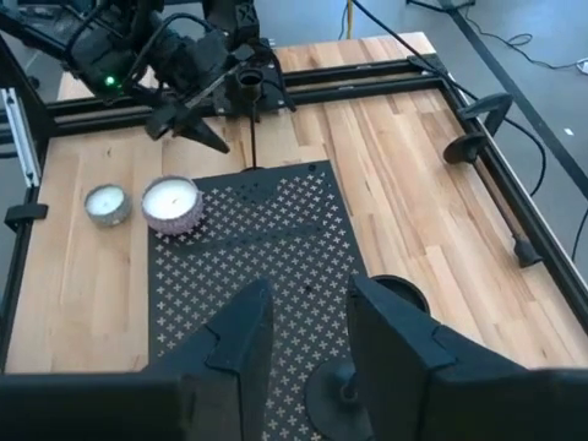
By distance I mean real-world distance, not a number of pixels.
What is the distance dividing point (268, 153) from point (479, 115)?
36.9 centimetres

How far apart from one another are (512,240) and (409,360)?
59.0 cm

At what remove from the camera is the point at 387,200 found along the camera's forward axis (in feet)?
2.022

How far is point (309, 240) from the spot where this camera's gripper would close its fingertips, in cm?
29.8

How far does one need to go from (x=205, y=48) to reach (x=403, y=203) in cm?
35.7

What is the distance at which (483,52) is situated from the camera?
2228mm

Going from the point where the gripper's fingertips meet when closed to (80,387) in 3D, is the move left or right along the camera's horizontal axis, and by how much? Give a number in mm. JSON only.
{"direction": "left", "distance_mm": 24}

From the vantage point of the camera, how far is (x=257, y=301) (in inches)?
3.28

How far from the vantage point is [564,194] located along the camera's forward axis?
1.677 metres

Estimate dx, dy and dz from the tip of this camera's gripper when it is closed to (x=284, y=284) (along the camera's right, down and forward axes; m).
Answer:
(-0.015, 0.042, 0.270)

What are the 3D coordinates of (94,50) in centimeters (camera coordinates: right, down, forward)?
(-23.0, -19.6, 44.7)

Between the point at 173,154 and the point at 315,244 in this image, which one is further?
the point at 173,154

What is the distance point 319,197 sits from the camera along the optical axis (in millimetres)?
441

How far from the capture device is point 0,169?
1674 mm

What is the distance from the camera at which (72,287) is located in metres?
0.523

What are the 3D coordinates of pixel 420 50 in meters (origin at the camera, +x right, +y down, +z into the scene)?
(0.255, -0.343, 0.814)

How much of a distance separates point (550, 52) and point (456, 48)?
19.95 inches

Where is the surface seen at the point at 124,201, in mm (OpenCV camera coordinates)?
(-249, -28, 570)

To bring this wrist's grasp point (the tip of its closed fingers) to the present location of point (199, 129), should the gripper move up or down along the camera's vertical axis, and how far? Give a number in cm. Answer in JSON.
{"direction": "up", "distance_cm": 13.6}

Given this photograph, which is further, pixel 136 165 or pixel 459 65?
pixel 459 65

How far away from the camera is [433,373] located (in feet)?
0.200

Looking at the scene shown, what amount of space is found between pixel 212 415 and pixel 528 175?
1923 mm

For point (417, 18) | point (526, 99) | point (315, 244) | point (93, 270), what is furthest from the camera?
point (417, 18)

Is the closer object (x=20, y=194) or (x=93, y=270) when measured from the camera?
(x=93, y=270)

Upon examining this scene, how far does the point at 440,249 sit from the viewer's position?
570mm

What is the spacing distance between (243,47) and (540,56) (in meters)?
2.268

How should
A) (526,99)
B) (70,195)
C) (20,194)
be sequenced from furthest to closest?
(526,99)
(20,194)
(70,195)
